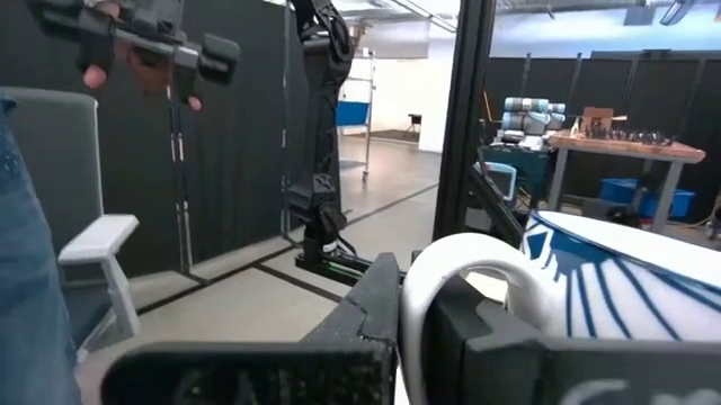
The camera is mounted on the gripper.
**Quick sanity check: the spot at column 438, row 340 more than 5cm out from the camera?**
yes

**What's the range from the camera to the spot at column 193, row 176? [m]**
It's about 2.290m away.

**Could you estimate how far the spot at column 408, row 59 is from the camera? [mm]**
5069mm.

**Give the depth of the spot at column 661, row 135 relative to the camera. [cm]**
Maybe 227.2cm.

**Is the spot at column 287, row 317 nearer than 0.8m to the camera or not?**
no

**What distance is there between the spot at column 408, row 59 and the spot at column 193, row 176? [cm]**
Around 375.5cm.

